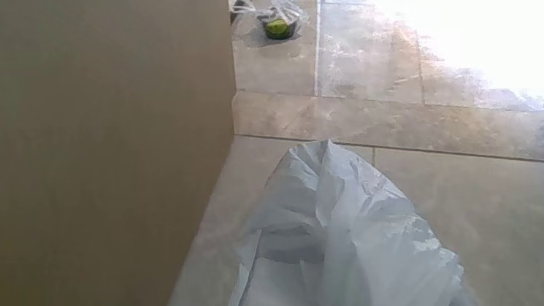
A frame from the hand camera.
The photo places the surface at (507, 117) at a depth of 144.1 cm.
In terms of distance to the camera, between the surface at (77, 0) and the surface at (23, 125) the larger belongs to the surface at (77, 0).
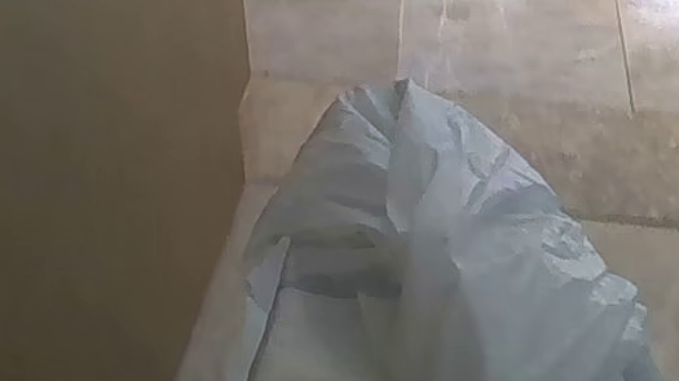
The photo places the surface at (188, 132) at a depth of 90.8 cm.
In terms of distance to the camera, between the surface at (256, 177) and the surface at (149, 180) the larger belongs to the surface at (256, 177).
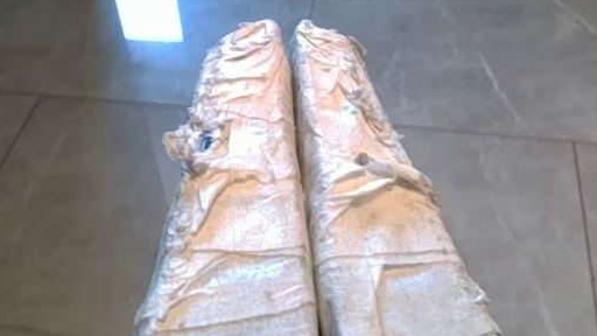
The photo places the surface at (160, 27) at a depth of 129.9 cm.
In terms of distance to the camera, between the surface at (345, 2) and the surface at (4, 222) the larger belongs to the surface at (345, 2).
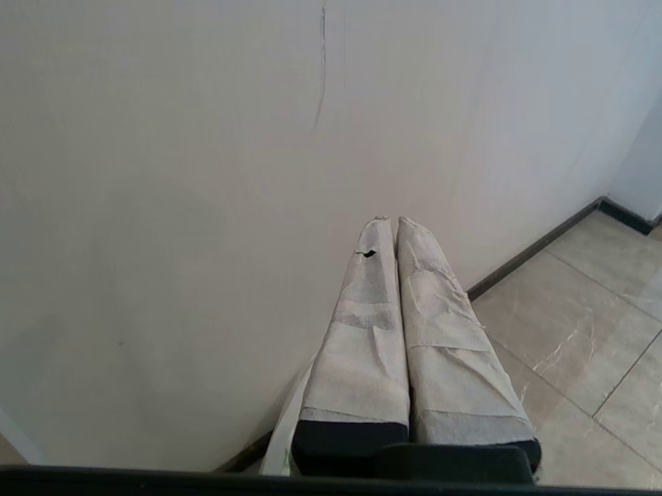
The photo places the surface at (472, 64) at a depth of 60.3 cm.
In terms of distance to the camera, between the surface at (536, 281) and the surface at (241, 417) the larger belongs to the surface at (536, 281).
